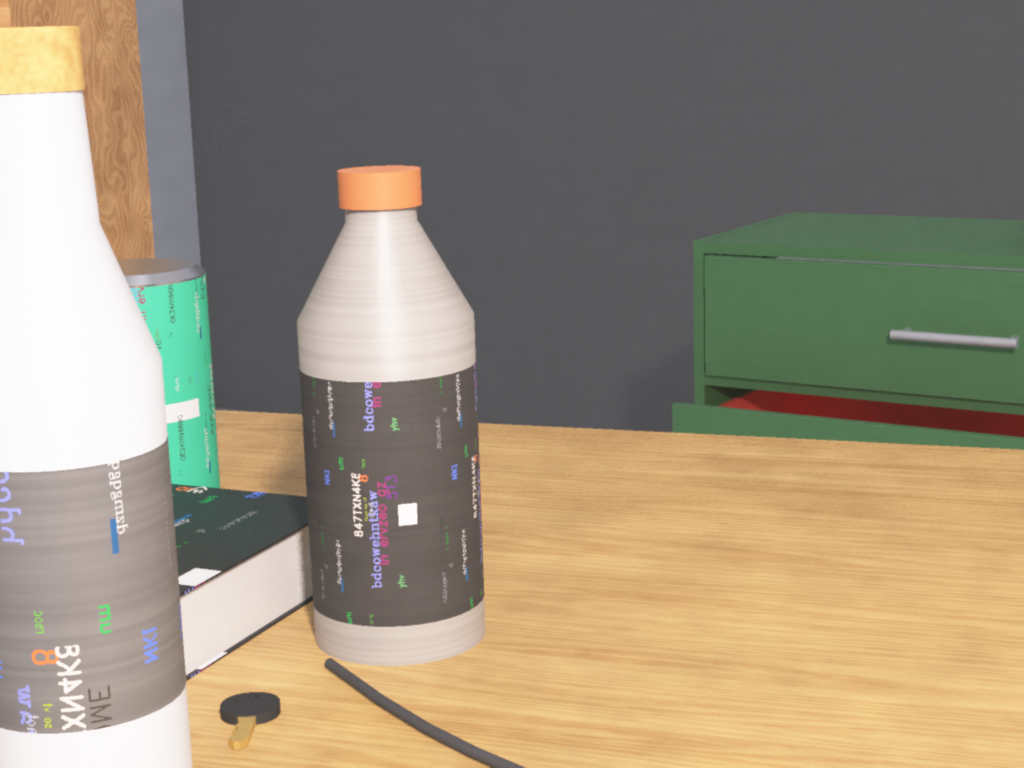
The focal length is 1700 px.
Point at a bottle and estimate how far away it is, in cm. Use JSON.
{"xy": [391, 436], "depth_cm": 60.1}
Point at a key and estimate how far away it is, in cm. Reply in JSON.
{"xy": [248, 714], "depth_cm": 57.0}
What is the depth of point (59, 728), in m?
0.469
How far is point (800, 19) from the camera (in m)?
3.904
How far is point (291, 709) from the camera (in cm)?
58.3
